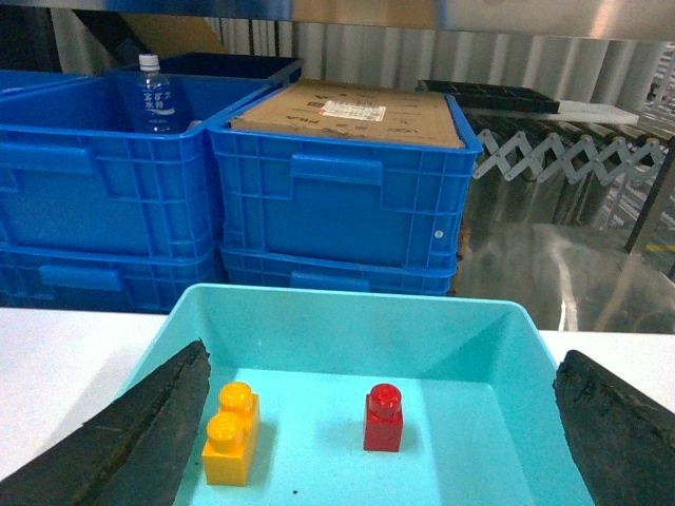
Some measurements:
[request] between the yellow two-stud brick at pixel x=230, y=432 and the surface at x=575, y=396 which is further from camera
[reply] The yellow two-stud brick at pixel x=230, y=432.
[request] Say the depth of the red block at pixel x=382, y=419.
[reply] About 349 mm.
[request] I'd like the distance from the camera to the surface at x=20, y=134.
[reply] About 459 mm.
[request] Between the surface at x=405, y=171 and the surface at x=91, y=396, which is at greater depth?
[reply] The surface at x=405, y=171.
